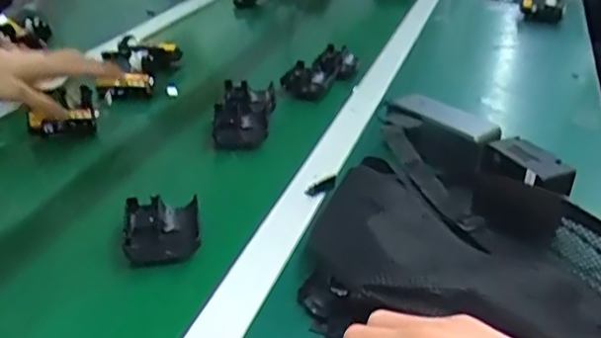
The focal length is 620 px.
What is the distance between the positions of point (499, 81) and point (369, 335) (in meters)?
0.652

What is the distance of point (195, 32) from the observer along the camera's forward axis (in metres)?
1.669

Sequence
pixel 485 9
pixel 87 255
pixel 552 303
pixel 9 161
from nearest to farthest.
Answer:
pixel 552 303
pixel 87 255
pixel 9 161
pixel 485 9

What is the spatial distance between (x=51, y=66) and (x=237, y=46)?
946 mm

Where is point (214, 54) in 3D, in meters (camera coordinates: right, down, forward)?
(-0.234, -0.308, 1.676)

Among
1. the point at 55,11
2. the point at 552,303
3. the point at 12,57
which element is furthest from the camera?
the point at 55,11

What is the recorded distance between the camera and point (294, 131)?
30.13 inches

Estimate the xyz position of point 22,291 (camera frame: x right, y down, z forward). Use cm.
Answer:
(-25.7, 11.3, 57.2)

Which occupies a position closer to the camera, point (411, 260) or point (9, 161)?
point (411, 260)

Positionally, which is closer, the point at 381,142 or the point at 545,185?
the point at 545,185

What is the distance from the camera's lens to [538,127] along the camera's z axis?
804mm

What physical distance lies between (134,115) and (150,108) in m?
0.024

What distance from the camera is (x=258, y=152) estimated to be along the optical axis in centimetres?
73.0

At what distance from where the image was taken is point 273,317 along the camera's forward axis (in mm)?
485

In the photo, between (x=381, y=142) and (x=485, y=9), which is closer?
(x=381, y=142)

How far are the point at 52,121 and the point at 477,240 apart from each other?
49.8 centimetres

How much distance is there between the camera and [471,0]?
52.20 inches

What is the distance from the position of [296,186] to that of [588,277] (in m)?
0.290

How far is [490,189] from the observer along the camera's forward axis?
608mm

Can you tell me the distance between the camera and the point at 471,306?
444 millimetres

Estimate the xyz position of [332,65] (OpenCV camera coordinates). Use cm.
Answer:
(4.9, -15.7, 94.4)

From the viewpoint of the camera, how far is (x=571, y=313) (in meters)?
0.453

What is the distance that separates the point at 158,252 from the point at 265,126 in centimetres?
24.5
